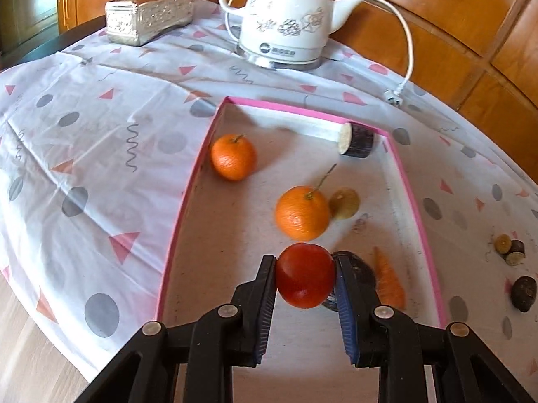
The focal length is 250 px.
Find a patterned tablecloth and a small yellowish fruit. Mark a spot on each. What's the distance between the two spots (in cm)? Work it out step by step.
Patterned tablecloth: pixel (99, 157), depth ≈ 18.3 cm
Small yellowish fruit: pixel (345, 203), depth ≈ 20.1 cm
Difference in the image plane ≈ 23.4 cm
Depth difference = 20.1 - 18.3 = 1.8 cm
Distance = √(difference in the image plane² + depth difference²) = √(23.4² + 1.8²) = 23.5 cm
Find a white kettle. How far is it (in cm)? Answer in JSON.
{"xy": [285, 23], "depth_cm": 30.4}
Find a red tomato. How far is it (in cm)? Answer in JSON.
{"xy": [305, 275], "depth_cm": 10.3}
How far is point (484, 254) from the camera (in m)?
0.259
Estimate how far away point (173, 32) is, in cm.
37.5
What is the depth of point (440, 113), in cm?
43.1
